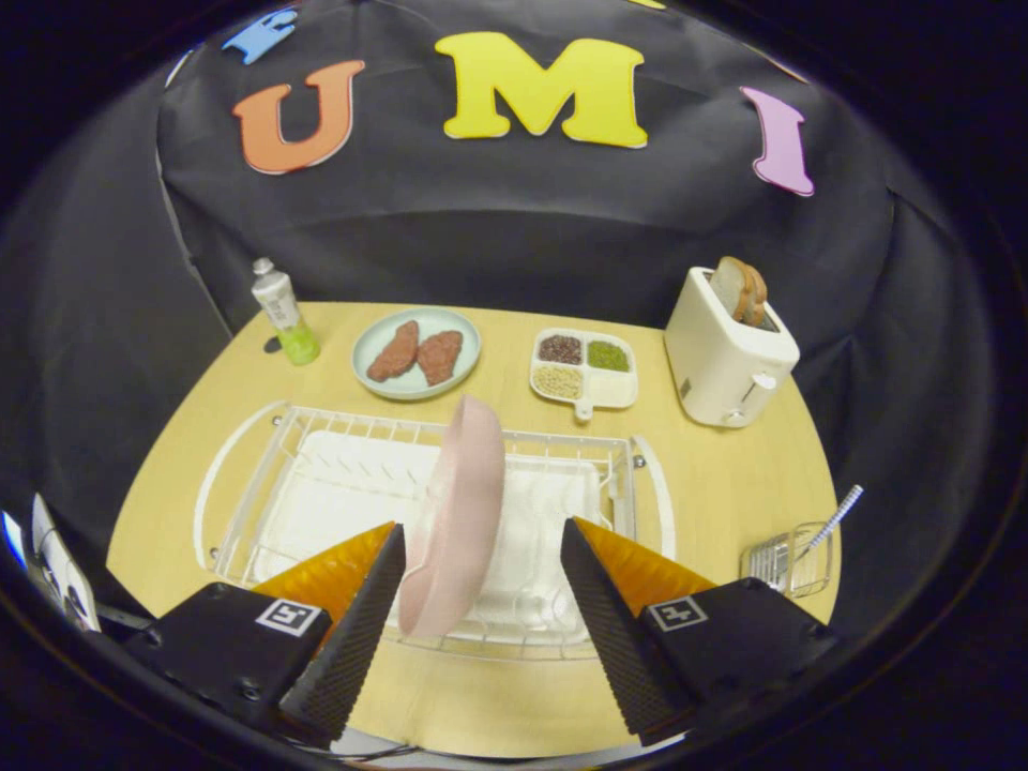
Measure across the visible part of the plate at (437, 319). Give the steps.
Physical size ≈ 20.6 cm
Edges: (355, 374), (477, 334)
Apparent size = √((477 - 355)² + (374 - 334)²) = 128 px
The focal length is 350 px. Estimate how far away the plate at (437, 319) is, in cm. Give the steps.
Distance from the camera = focal length · physical size / apparent size = 350 · 20.6 / 128 = 56.3 cm
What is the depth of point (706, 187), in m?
0.403
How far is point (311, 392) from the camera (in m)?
0.498
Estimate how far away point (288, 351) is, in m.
0.524
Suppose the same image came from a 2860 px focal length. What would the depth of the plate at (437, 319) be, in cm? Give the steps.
Distance from the camera = focal length · physical size / apparent size = 2860 · 20.6 / 128 = 460.3 cm
